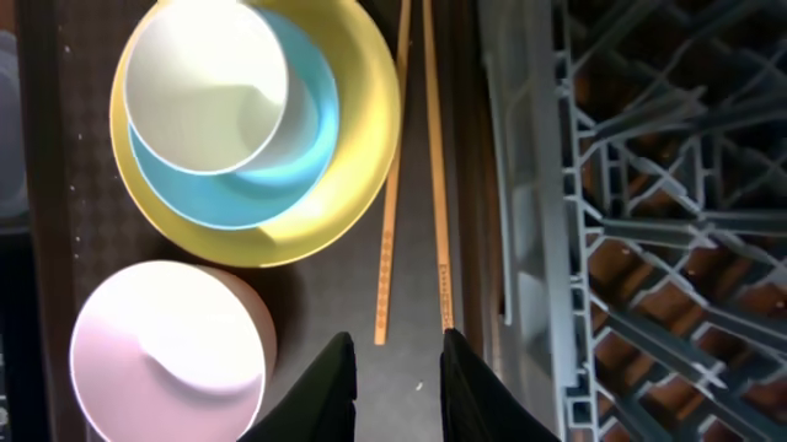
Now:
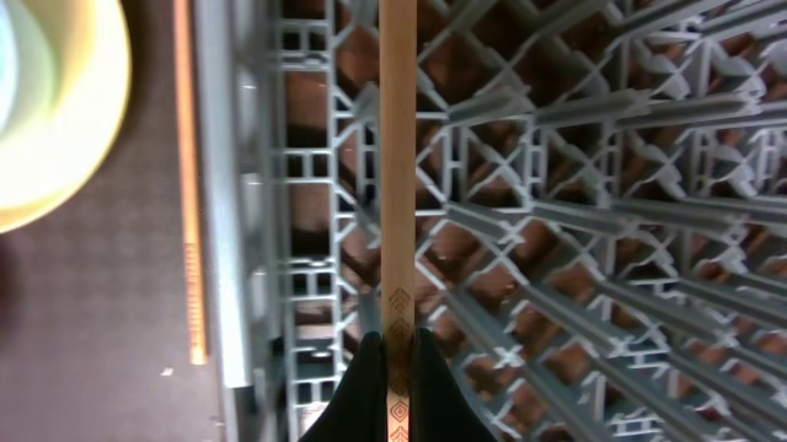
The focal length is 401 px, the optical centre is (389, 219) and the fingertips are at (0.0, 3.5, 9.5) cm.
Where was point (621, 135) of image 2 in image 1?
out of view
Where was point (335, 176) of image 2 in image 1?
[580, 192]
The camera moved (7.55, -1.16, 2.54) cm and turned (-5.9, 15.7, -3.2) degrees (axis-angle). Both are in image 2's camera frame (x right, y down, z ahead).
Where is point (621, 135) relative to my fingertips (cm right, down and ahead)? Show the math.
Same point in image 1: out of view, so can't triangulate
Depth ≈ 24.3 cm
Right of the camera = (x − centre x) × depth / focal length = (621 − 389) × 24.3 / 401 = 14.1 cm
Down from the camera = (y − centre y) × depth / focal length = (135 − 219) × 24.3 / 401 = -5.1 cm
From the fingertips = (right, down, depth) − fingertips = (14.1, -5.1, 24.3) − (0.0, 3.5, 9.5) = (14.1, -8.6, 14.8) cm
Would the fingertips close on that exact spot? no
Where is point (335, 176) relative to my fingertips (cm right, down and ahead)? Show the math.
Same point in image 1: (580, 192)
Lens distortion: small
With the camera's turn undone = (580, 192) rotated by (5.9, -15.7, 3.2) degrees = (461, 161)
Parallax in x = 461 − 335 = 126 px
Pixels from centre = 461 − 389 = 72 px
Depth = (focal length × move right − pixels from centre × move ahead) / parallax = (401 × 7.55 − 72 × 2.54) / 126 = (3027.55 − 182.88) / 126 = 2844.67 / 126 = 22.6 cm
Right of the camera = (x − centre x) × depth / focal length = (335 − 389) × 22.6 / 401 = -3.0 cm
Down from the camera = (y − centre y) × depth / focal length = (176 − 219) × 22.6 / 401 = -2.4 cm
From the fingertips = (right, down, depth) − fingertips = (-3.0, -2.4, 22.6) − (0.0, 3.5, 9.5) = (-3.0, -5.9, 13.1) cm
Would the fingertips close on that exact spot? no
